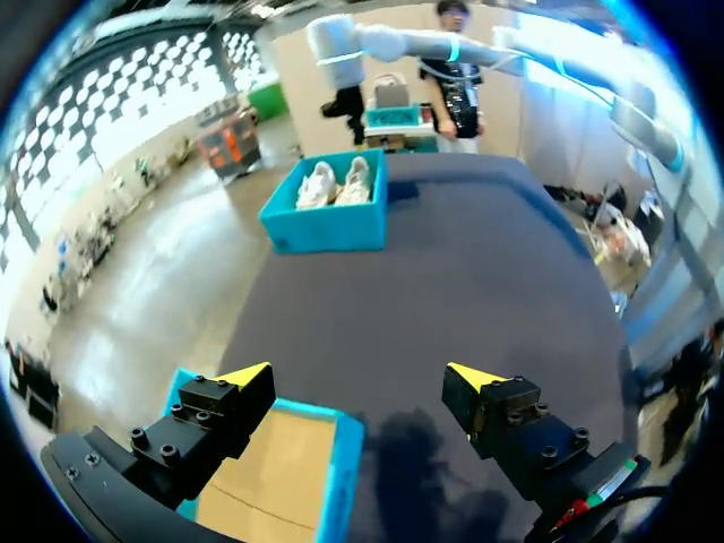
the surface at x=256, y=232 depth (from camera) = 223.8 cm
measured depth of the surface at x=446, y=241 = 58.2 cm
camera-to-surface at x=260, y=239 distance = 213.5 cm
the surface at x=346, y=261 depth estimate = 59.3 cm
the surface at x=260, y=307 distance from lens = 54.1 cm
